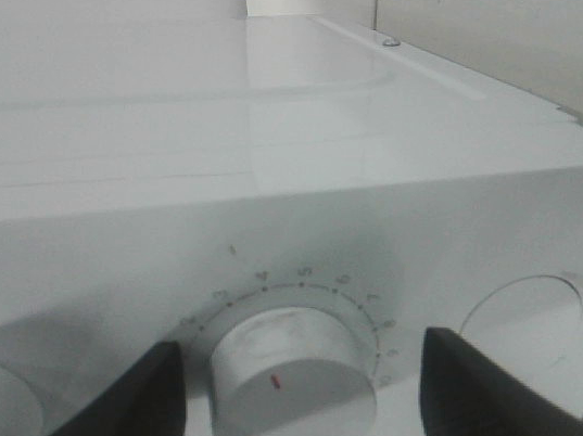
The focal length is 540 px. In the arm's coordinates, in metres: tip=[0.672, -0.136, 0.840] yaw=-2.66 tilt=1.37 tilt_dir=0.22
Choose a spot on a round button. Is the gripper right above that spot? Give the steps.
Round button: pixel (534, 319)
Going straight down, the gripper lands at: (289, 373)
Gap right in the picture ≈ -0.005 m, ignoring height (the point only appears right of the landing spot because of the viewpoint)
Gap up in the picture ≈ 0.007 m
Picture right, in the arm's axes = (cos(yaw), sin(yaw)) = (cos(-2.66), sin(-2.66)) = (-0.886, -0.463)
Picture up, in the arm's axes = (-sin(yaw), cos(yaw)) = (0.463, -0.886)
Move = gap right × picture right + gap up × picture up = -0.005 × (-0.886, -0.463) + 0.007 × (0.463, -0.886) = (0.008, -0.004) m
Target = tip + move = (0.672, -0.136) + (0.008, -0.004) = (0.680, -0.140) m
Distance to move = √(0.008² + (-0.004)²) = 0.009 m
Lined up (within 0.02 m)? 0.009 < 0.02, so yes
